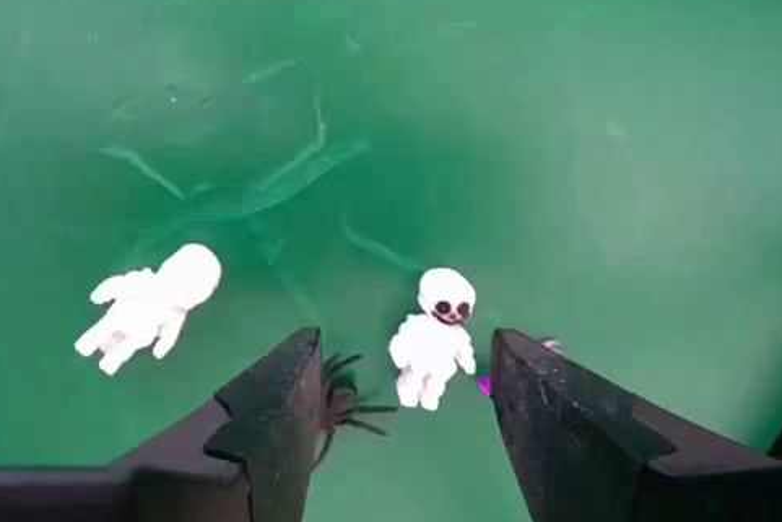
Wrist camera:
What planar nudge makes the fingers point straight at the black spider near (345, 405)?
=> left by 0.7 inches; down by 1.1 inches
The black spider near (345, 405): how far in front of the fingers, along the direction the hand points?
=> 1.0 inches
